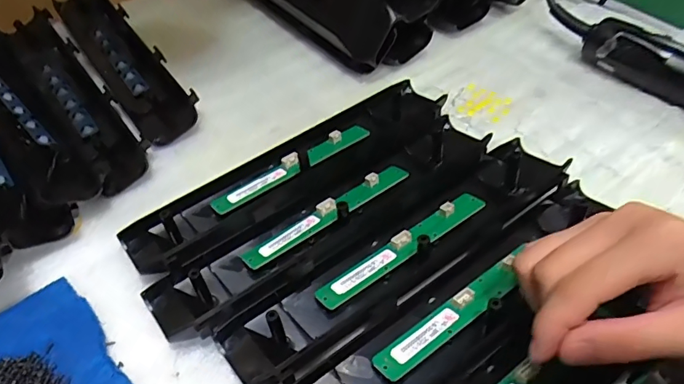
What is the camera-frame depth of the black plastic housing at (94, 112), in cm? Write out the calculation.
Edge pixels: (28, 21), (131, 184)
Real size across the line of sight: about 17.4 cm
Apparent size = sqrt((131 - 28)^2 + (184 - 21)^2) = 193 px
Focal length: about 470 px
Depth = focal length * real size / apparent size = 470 * 17.4 / 193 = 42.4 cm
